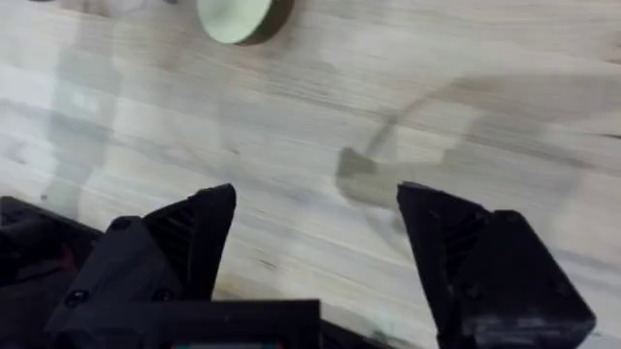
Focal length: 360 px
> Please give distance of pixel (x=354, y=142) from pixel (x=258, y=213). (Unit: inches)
5.7 in.
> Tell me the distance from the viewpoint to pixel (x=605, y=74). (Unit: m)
0.303 m.
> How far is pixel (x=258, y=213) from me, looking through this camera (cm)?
42.5 cm.
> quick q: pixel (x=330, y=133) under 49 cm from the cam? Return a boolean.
True
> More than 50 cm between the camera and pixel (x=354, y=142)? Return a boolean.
False
